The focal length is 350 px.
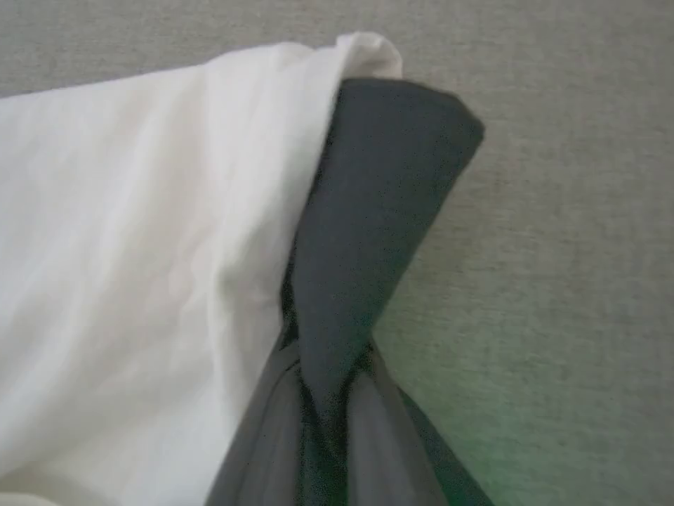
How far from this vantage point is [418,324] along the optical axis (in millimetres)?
107

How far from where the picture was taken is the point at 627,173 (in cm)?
11.3

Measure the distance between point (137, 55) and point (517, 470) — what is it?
0.669 feet

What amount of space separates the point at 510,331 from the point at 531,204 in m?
0.04

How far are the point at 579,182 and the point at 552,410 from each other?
7.1 centimetres

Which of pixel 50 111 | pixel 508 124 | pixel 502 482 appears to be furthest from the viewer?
pixel 50 111

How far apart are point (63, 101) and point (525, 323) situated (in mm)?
196

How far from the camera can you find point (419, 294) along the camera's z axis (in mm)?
109

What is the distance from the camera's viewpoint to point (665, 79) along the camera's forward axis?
4.79 inches

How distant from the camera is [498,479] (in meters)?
0.10

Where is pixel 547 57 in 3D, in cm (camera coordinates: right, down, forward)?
(7.7, -7.1, 12.7)

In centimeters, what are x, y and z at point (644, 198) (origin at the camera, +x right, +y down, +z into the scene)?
(9.8, -1.7, 11.1)

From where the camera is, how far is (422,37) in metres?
0.13

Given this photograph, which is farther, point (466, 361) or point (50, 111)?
point (50, 111)

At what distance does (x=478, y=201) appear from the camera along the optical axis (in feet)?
0.38

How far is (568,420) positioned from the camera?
0.10m

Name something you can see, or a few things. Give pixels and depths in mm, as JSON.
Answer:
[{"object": "faint green glow", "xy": [489, 422], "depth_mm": 100}]

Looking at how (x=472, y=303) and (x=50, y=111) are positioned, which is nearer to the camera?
(x=472, y=303)
